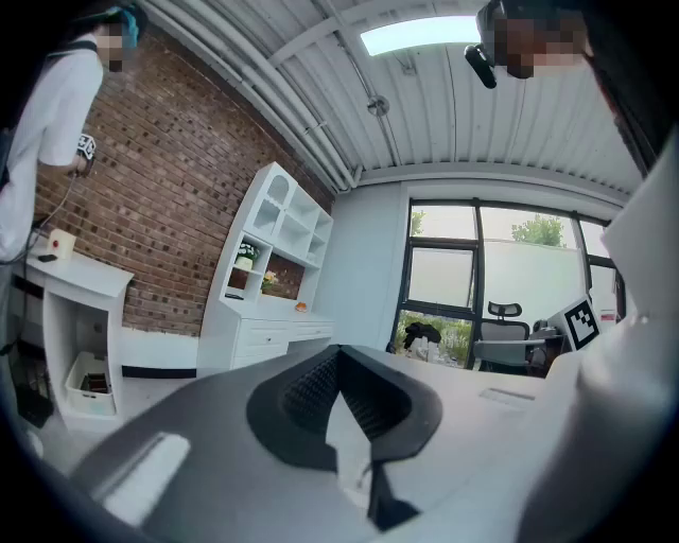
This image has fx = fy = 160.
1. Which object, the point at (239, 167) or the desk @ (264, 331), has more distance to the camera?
point at (239, 167)
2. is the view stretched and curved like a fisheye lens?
yes, strongly curved
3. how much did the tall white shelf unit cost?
can't tell from a photo
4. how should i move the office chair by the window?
roll it gently by its backrest
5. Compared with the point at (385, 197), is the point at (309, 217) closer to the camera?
Yes.
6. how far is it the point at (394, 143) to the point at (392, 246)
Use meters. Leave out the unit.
1.34
